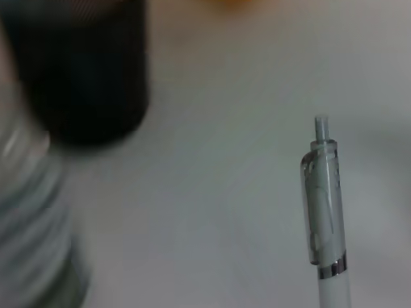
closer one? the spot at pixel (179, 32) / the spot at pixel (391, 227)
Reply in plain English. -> Should be the spot at pixel (391, 227).
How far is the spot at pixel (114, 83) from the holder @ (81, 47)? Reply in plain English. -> 3.8 cm
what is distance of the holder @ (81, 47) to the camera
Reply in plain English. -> Depth: 24.8 cm.
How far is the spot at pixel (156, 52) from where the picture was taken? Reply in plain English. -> Looks like 35.3 cm.
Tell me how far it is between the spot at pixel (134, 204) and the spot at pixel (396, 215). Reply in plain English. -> About 15.9 cm.
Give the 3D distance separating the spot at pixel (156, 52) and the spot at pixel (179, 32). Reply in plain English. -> Just about 2.6 cm.
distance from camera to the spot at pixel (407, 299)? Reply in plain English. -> The depth is 27.5 cm.
